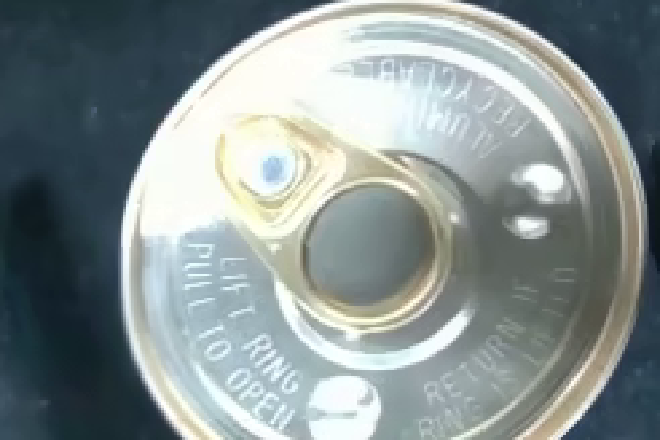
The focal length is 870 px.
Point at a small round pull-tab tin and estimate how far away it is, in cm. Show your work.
Location: (382, 256)
Endpoints: (124, 256), (639, 256)
Size in the image = 639 - 124 = 515 px
Actual size ~ 6.0 cm
Depth = focal length * actual size / size in the image = 870 * 6.0 / 515 = 10.1 cm
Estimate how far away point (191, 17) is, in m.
0.132
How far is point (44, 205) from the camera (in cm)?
13.5
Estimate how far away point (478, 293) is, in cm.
10.3
